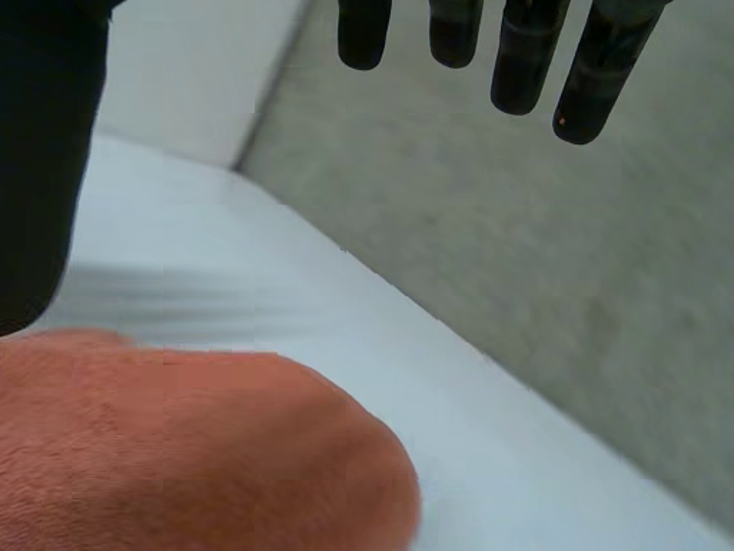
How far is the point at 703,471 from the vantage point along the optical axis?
553 mm

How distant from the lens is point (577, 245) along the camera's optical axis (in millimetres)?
625

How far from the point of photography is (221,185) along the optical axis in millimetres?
789

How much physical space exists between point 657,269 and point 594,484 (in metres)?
0.227

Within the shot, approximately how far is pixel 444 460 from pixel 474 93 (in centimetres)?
46.8

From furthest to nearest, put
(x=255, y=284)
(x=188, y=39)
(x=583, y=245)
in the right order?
(x=188, y=39) > (x=583, y=245) > (x=255, y=284)

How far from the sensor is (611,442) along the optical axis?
1.965 ft

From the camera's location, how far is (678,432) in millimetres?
565

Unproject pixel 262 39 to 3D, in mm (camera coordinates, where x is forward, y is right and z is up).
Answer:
(819, -154, 348)

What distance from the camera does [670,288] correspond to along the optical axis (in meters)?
0.573

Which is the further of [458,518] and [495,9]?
[495,9]

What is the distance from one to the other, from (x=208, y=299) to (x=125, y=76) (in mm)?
406

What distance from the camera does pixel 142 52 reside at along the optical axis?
0.696 meters

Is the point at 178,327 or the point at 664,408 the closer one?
the point at 178,327

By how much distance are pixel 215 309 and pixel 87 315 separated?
0.340 feet

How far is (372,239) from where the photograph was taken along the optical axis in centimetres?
77.7

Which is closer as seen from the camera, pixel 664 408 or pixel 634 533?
pixel 634 533

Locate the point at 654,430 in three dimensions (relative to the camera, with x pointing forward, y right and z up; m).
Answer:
(0.577, 0.288, -0.155)

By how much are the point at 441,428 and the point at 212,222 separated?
13.33 inches

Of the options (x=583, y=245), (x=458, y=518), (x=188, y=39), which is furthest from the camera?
(x=188, y=39)

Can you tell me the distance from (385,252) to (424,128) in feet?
0.560

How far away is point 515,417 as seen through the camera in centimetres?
54.3

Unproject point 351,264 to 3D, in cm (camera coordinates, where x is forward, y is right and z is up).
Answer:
(74.5, -2.1, 1.5)
